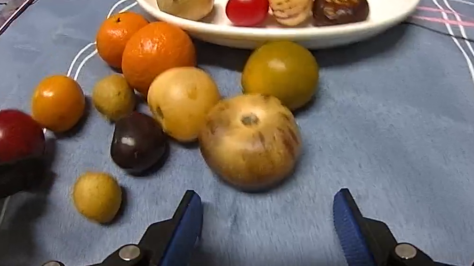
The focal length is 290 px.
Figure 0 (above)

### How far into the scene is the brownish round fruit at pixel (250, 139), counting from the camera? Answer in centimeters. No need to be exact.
12 cm

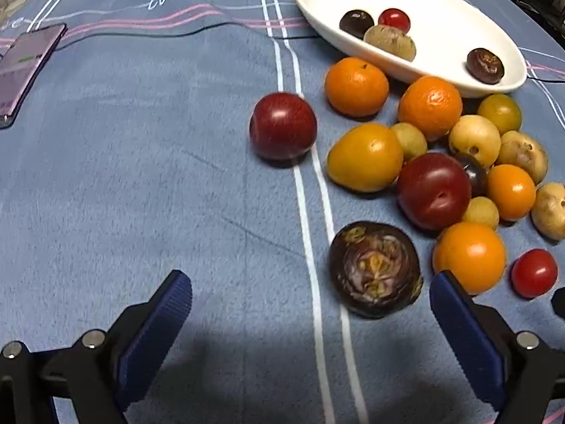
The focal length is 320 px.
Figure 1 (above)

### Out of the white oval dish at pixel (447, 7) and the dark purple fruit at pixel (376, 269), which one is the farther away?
The white oval dish

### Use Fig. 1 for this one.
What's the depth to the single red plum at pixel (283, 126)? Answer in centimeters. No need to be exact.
17 cm

